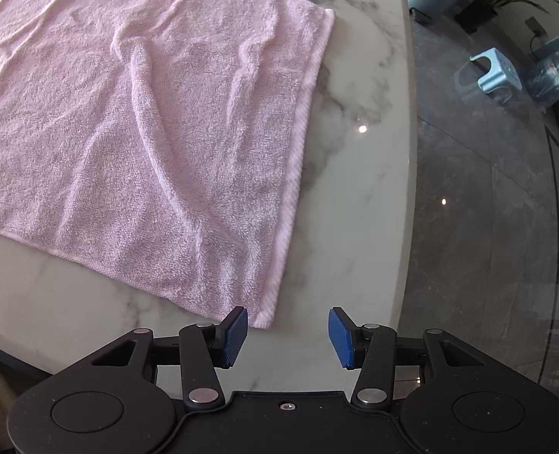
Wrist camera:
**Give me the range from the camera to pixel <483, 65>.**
Approximately 92.5 cm

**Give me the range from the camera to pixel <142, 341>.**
Approximately 7.9 cm

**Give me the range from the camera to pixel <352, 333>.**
Approximately 9.5 cm

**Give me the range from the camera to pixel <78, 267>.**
Approximately 18.5 cm

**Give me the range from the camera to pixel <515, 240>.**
Approximately 92.9 cm

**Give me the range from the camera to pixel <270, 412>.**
Approximately 5.0 cm

